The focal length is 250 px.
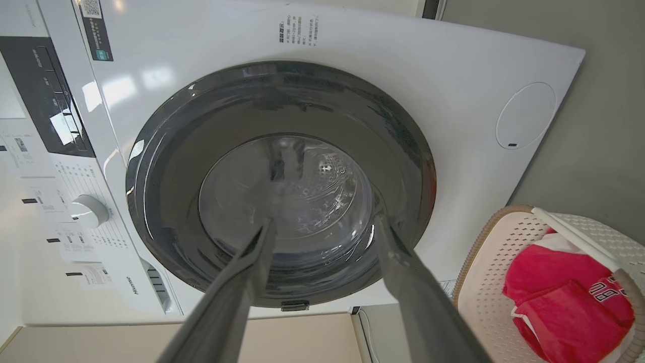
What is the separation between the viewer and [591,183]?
14.35 inches

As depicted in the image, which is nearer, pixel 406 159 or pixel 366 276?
pixel 406 159

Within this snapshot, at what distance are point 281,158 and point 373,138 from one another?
0.477 feet

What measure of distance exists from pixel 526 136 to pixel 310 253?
1.389 ft

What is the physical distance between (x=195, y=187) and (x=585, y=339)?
0.54 m

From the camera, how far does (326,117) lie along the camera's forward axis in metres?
0.29

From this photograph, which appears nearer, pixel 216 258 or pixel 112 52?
pixel 112 52

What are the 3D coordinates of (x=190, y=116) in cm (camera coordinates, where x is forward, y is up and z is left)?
(27.2, 7.4, 14.7)

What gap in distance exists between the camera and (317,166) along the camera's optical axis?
40.2 cm

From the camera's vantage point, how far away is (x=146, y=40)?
0.25 m

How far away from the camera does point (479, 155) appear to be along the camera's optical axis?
38.9cm

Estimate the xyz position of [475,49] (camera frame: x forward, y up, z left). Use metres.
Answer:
(0.311, 0.172, -0.197)

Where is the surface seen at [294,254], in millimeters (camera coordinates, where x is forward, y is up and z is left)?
(498, -146, 57)

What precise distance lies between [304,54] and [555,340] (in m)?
0.51

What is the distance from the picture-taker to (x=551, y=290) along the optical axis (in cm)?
32.6

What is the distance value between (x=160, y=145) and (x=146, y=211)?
96 mm

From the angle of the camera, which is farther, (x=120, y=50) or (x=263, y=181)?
(x=263, y=181)

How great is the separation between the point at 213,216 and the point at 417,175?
310mm

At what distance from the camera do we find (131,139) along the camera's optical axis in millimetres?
298

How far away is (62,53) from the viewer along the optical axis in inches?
9.68

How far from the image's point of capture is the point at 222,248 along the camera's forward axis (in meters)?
0.40
